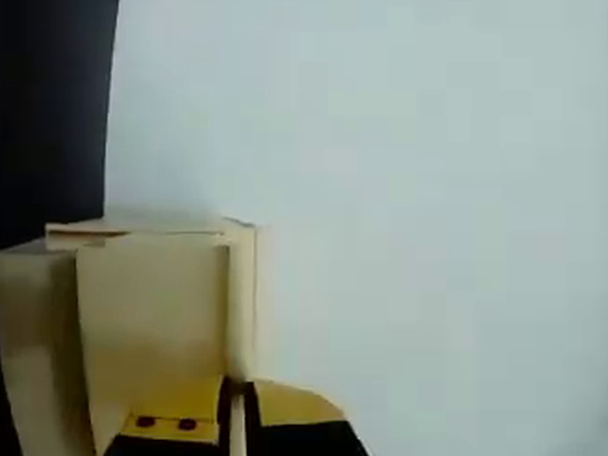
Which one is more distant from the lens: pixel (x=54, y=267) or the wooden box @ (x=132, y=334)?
Comparing the wooden box @ (x=132, y=334) and pixel (x=54, y=267), the more distant object is pixel (x=54, y=267).
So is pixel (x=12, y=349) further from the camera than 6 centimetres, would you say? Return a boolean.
true
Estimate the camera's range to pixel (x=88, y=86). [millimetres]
Measured from the camera, pixel (x=88, y=86) is 314 millimetres away.
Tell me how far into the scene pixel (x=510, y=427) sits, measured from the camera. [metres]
The distance from the camera to pixel (x=510, y=427) is 0.720 metres.
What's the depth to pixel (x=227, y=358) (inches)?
Seen from the camera, pixel (x=227, y=358) lies at a depth of 4.7 inches.
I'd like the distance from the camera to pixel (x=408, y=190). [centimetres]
From where the picture was taken, pixel (x=408, y=190) is about 57.3 centimetres away.
